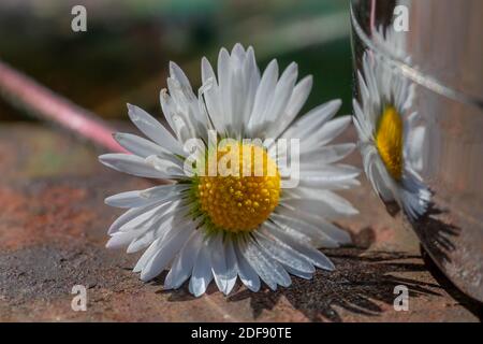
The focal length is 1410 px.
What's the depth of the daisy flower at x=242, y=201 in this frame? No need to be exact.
5 inches.
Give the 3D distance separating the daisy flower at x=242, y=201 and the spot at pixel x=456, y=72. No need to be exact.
1 inch.
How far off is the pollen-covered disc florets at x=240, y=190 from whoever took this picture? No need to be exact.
5 inches.
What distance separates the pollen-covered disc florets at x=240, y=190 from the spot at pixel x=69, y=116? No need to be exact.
2 inches.
